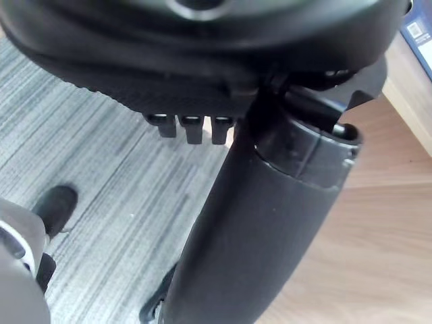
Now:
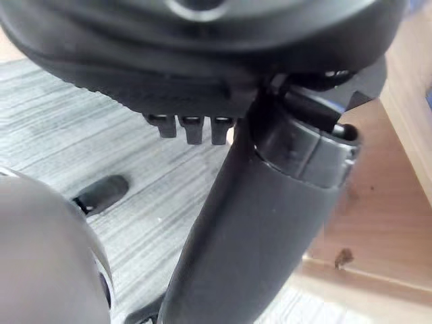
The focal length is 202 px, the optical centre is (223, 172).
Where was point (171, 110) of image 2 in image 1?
on the gripper
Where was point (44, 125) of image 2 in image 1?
out of view
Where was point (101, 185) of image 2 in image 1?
[48, 207]
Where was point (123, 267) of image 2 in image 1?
[114, 274]
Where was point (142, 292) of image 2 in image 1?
[145, 286]
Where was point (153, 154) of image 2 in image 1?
[93, 151]
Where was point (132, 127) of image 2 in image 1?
[53, 130]
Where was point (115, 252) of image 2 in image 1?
[99, 265]
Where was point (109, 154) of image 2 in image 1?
[40, 171]
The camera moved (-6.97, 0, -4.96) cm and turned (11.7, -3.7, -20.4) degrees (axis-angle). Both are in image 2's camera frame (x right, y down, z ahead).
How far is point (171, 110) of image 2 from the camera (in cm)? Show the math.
In image 1: it moves with the camera, so can't triangulate
Estimated depth ≈ 7.8 cm
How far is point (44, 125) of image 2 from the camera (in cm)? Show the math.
In image 1: out of view, so can't triangulate
Estimated depth ≈ 49.0 cm
